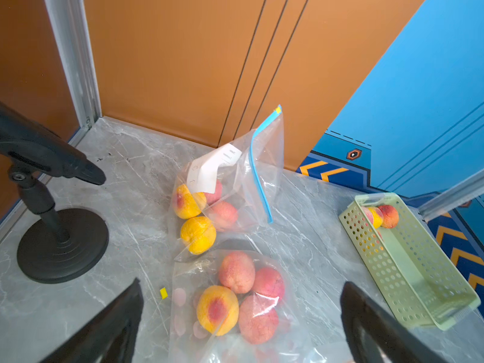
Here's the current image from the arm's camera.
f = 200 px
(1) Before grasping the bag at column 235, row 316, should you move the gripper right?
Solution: No
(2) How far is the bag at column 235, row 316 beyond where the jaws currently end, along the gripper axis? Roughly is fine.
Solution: 13 cm
